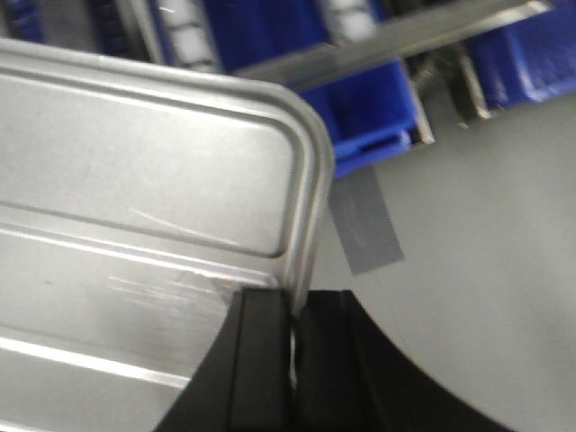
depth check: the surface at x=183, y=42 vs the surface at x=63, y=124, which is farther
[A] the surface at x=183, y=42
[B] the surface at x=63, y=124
[A] the surface at x=183, y=42

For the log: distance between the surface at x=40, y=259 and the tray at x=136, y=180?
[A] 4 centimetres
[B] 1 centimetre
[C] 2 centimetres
[A] 4 centimetres

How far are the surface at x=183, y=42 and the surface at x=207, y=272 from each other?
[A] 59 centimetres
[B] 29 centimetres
[B] 29 centimetres

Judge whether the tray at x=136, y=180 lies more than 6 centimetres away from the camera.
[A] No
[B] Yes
[B] Yes

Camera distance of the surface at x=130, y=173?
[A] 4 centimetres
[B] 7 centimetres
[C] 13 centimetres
[C] 13 centimetres

